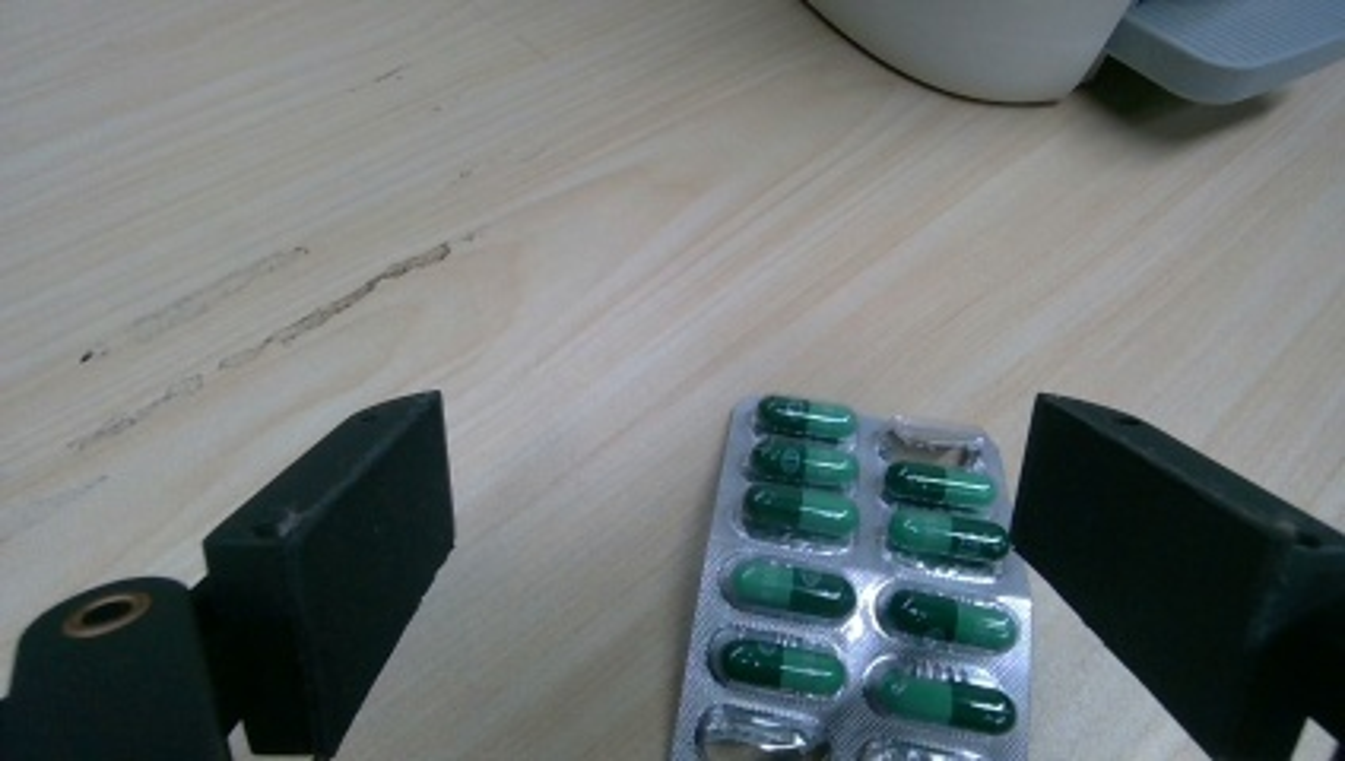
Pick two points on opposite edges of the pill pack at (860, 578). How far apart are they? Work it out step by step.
Actual size ≈ 6.1 cm
Edges: (702, 578), (1026, 578)
Size in the image = 1026 - 702 = 324 px
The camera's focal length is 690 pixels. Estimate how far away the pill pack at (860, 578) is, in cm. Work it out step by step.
Distance = focal length * actual size / size in the image = 690 * 6.1 / 324 = 13.0 cm
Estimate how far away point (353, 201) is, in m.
0.192
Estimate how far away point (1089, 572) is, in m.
0.085
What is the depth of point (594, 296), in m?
0.174
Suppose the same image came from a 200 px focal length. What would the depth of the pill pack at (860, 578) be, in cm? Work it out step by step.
Distance = focal length * actual size / size in the image = 200 * 6.1 / 324 = 3.8 cm
